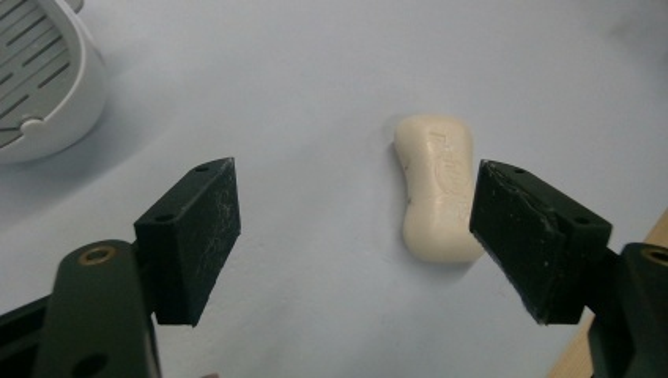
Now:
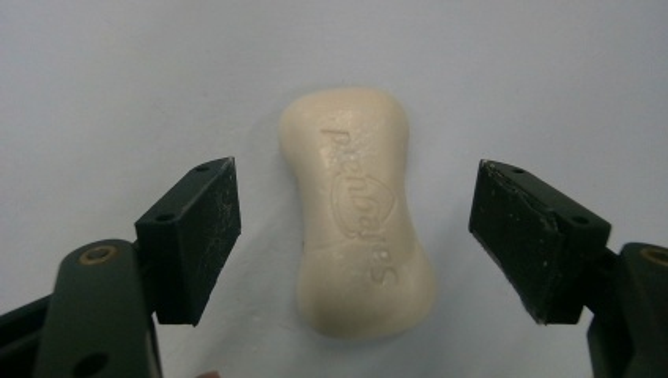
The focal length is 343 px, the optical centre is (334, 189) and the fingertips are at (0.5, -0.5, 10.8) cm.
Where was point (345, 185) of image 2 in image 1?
[443, 163]
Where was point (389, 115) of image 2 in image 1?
[465, 131]
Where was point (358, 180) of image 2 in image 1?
[450, 162]
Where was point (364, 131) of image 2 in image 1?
[453, 136]
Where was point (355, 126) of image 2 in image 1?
[448, 133]
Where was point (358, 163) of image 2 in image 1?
[450, 152]
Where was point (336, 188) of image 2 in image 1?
[438, 165]
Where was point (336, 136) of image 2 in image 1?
[437, 136]
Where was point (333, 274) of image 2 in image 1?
[436, 212]
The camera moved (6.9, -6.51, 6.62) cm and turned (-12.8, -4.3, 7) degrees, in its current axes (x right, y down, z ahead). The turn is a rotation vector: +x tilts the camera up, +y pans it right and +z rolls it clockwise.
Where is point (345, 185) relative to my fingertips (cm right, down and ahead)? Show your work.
In image 1: (443, 163)
Lens distortion: small
Without the rotation = (443, 163) rotated by (12.8, 4.3, -7) degrees = (469, 65)
Shift in x = 469 - 345 = 124 px
Pixels from centre = 469 - 334 = 135 px
Depth = (focal length × move right - pixels from centre × move ahead) / shift = (343 × 6.9 - 135 × 6.62) / 124 = (2366.7 - 893.7) / 124 = 1473 / 124 = 11.9 cm
Right of the camera = (x - centre x) × depth / focal length = (345 - 334) × 11.9 / 343 = 0.4 cm
Down from the camera = (y - centre y) × depth / focal length = (185 - 189) × 11.9 / 343 = -0.1 cm
Offset = (right, down, depth) - fingertips = (0.4, -0.1, 11.9) - (0.5, -0.5, 10.8) = (-0.1, 0.4, 1.1) cm
Between the fingers? maybe
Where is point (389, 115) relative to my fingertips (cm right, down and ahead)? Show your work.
In image 1: (465, 131)
Lens distortion: small
Without the rotation = (465, 131) rotated by (12.8, 4.3, -7) degrees = (492, 25)
Shift in x = 492 - 389 = 103 px
Pixels from centre = 492 - 334 = 158 px
Depth = (focal length × move right - pixels from centre × move ahead) / shift = (343 × 6.9 - 158 × 6.62) / 103 = (2366.7 - 1045.96) / 103 = 1320.74 / 103 = 12.8 cm
Right of the camera = (x - centre x) × depth / focal length = (389 - 334) × 12.8 / 343 = 2.1 cm
Down from the camera = (y - centre y) × depth / focal length = (115 - 189) × 12.8 / 343 = -2.8 cm
Offset = (right, down, depth) - fingertips = (2.1, -2.8, 12.8) - (0.5, -0.5, 10.8) = (1.6, -2.3, 2.0) cm
Between the fingers? no
